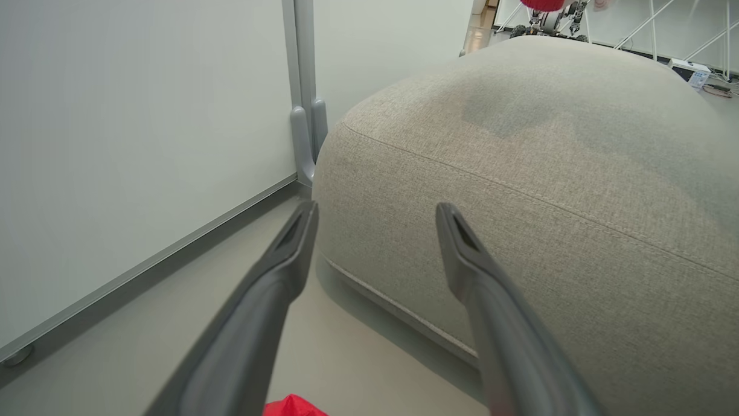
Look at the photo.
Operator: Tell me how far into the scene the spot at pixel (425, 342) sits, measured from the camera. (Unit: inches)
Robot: 19.3
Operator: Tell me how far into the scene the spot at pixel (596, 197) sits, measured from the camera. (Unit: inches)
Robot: 10.1
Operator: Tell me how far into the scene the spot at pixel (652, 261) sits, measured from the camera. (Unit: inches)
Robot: 9.1
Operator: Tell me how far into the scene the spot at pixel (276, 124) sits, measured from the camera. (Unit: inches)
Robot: 23.4
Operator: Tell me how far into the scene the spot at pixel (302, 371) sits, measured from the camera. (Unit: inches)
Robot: 17.3
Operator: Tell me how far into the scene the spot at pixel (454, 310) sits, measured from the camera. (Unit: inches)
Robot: 13.6
